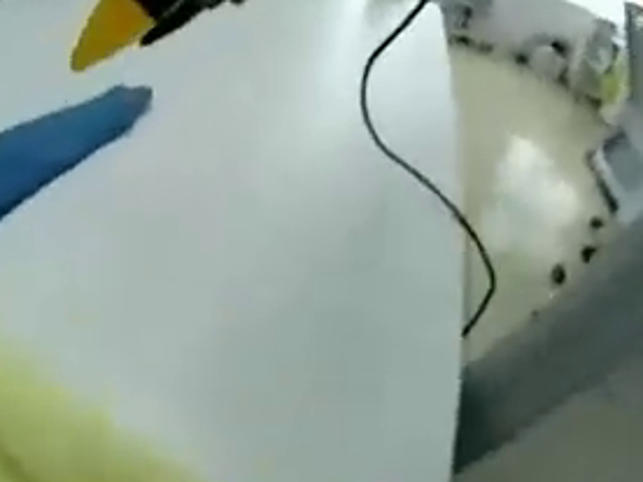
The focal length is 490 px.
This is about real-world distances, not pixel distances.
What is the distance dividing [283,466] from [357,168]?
26.3 centimetres

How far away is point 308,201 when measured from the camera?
1.120 feet

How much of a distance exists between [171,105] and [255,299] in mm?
277

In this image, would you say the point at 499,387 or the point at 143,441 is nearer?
the point at 143,441

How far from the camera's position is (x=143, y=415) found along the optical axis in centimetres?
18.4

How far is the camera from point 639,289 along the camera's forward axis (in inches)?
6.64

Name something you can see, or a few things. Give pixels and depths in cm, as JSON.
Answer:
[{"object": "white table", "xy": [241, 220], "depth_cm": 31.1}]

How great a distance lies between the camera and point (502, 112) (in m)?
3.351

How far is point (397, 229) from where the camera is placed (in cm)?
33.1

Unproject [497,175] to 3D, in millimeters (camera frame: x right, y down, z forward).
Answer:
(927, -348, 2469)

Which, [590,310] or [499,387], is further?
[499,387]

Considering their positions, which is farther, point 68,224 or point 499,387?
point 68,224

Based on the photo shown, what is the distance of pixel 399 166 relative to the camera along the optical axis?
0.414m

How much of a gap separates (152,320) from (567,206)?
8.376ft

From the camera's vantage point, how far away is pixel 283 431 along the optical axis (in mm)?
192

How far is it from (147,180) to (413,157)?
229 mm

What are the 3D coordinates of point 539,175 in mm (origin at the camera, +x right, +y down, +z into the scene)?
(1240, -381, 2596)

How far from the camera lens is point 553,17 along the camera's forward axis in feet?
14.766
